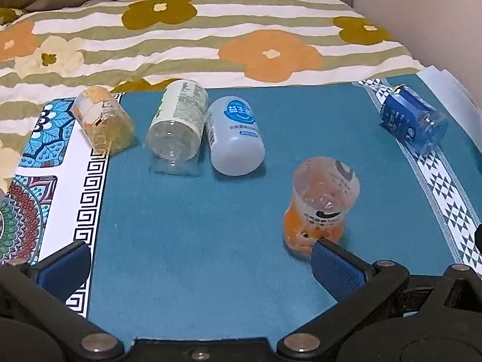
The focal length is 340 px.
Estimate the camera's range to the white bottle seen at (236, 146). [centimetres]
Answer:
The depth is 35.9 cm.
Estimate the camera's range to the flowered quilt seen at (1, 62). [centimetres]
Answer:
The depth is 101.6 cm.
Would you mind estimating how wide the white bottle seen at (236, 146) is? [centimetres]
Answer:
Roughly 5.5 cm.
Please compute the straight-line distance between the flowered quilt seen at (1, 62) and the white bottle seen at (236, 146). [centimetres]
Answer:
roughly 104.1 cm
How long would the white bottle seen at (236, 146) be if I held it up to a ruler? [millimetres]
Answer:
around 92 mm
